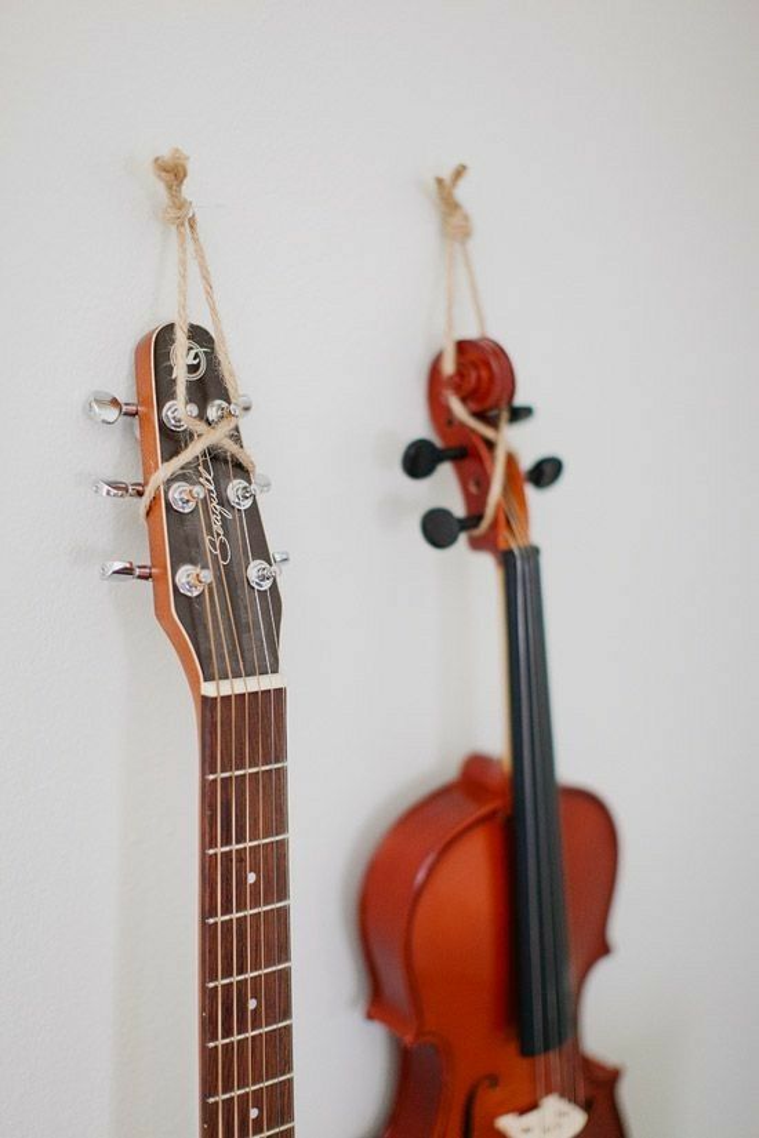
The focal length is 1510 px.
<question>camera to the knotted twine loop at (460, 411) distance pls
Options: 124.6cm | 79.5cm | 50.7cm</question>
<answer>79.5cm</answer>
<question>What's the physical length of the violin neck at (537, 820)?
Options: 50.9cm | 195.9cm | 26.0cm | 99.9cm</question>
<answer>26.0cm</answer>
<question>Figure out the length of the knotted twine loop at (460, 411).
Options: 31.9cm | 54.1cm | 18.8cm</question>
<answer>18.8cm</answer>
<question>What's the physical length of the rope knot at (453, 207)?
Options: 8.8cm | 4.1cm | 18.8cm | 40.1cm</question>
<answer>4.1cm</answer>
